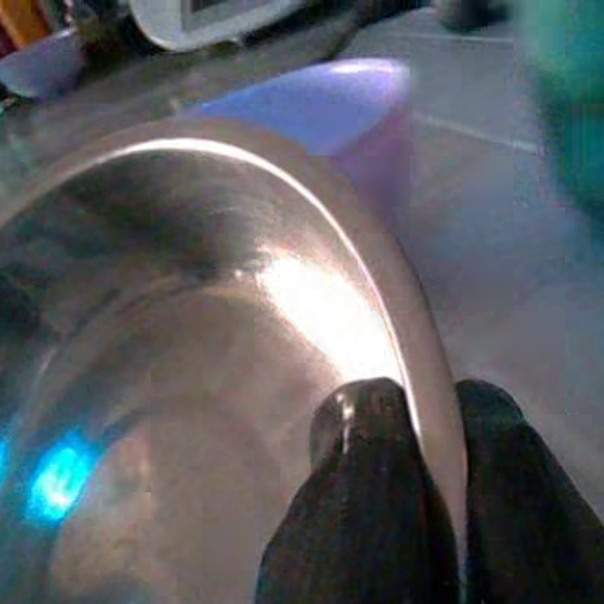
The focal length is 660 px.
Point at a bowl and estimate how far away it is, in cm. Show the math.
Position in the image: (39, 72)
Opposite edges: (7, 88), (82, 50)
Span in the image = √((82 − 7)² + (88 − 50)²) = 84 px
True span ≈ 11.9 cm
Depth = focal length × true span / span in the image = 660 × 11.9 / 84 = 93.5 cm
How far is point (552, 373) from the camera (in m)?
0.164
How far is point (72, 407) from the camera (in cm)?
16.2
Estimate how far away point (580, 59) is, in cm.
15.1
